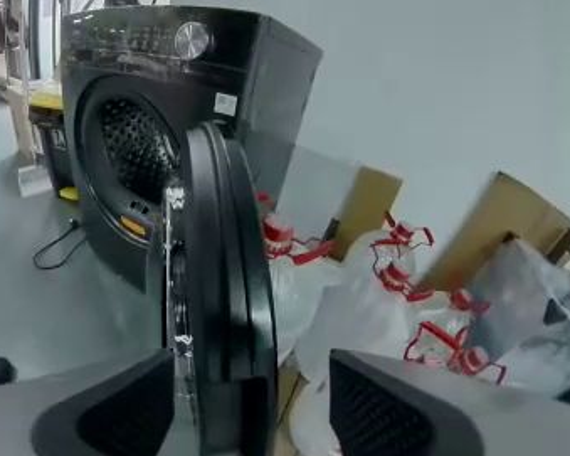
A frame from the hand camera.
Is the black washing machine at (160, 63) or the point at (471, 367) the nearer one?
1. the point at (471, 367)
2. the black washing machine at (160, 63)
2.

